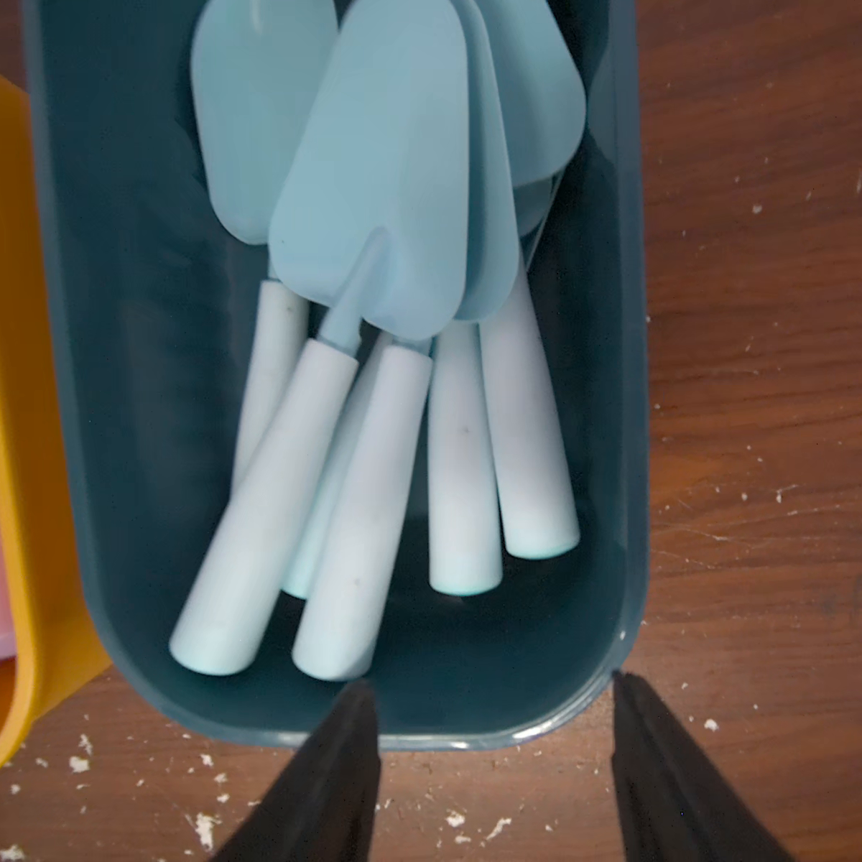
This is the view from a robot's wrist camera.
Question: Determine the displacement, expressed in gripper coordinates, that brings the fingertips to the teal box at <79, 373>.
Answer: Left 4.6 inches, up 1.5 inches, forward 2.7 inches.

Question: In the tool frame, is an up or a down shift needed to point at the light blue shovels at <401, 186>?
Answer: Up.

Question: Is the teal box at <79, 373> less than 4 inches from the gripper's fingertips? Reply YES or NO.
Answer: NO.

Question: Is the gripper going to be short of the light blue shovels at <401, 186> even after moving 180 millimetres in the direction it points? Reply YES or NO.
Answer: NO.

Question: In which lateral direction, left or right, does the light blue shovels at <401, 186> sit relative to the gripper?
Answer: left

